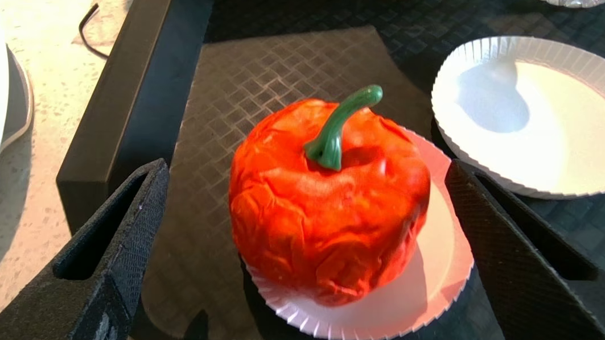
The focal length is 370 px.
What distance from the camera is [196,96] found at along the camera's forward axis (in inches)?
9.10

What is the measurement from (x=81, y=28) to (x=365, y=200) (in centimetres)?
25.9

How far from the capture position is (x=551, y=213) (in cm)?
17.8

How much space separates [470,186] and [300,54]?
0.540 ft

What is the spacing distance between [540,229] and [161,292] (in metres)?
0.15

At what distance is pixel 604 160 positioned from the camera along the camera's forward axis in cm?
18.7

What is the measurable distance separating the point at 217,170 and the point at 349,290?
10.6 centimetres

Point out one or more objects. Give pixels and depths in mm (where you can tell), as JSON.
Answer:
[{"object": "black tray", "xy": [141, 90]}, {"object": "orange-red fruit", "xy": [329, 203], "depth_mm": 118}, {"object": "small white paper plate", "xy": [437, 283], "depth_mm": 151}]

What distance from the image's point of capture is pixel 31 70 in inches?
9.37

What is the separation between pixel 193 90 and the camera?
0.769 ft

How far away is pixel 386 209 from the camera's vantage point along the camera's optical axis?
0.383 ft

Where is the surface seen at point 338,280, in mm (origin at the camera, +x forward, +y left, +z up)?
(120, -11, -36)

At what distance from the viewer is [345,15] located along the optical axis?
26.2cm

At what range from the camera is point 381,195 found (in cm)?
11.9

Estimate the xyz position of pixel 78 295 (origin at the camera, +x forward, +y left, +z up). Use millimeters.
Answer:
(66, 42, -24)

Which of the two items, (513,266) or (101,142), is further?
(101,142)

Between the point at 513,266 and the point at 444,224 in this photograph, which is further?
the point at 444,224

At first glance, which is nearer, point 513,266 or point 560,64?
point 513,266
